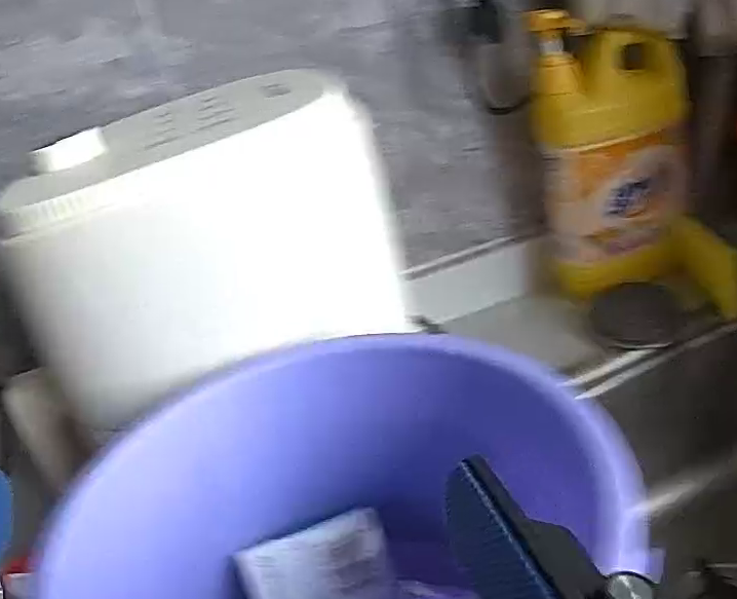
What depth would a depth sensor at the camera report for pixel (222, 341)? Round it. Approximately 27 cm.
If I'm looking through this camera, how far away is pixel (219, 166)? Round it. Approximately 25 cm.
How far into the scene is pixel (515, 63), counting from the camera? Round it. Approximately 50 cm.
